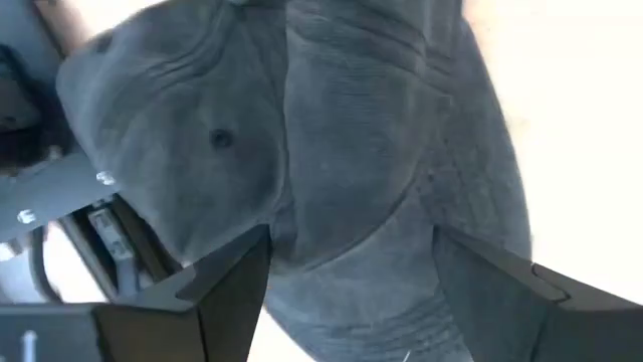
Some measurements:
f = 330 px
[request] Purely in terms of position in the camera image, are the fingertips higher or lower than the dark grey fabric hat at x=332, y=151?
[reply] lower
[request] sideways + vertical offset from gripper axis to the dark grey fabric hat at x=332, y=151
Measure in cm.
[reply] 0.7 cm to the left and 2.7 cm up
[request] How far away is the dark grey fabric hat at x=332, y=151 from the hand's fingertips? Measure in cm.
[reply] around 3.3 cm
